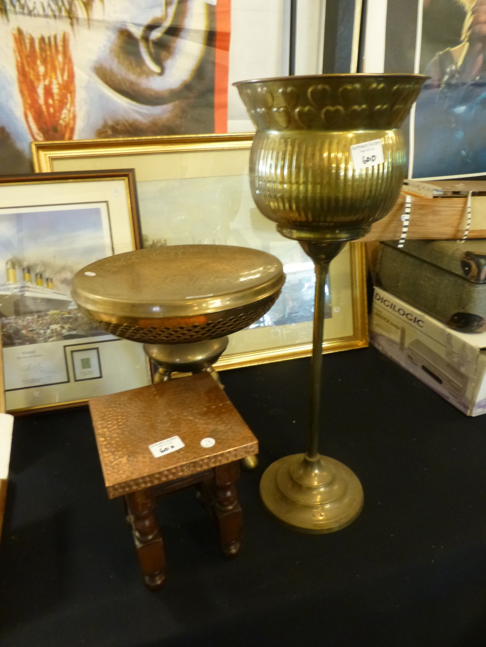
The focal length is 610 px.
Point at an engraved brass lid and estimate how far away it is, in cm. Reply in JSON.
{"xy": [178, 281], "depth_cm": 82.7}
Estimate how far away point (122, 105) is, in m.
1.104
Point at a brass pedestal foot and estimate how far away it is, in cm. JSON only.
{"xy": [312, 494], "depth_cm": 91.9}
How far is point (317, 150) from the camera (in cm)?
68.0
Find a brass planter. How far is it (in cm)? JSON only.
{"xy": [322, 226], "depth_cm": 73.5}
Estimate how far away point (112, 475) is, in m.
0.701
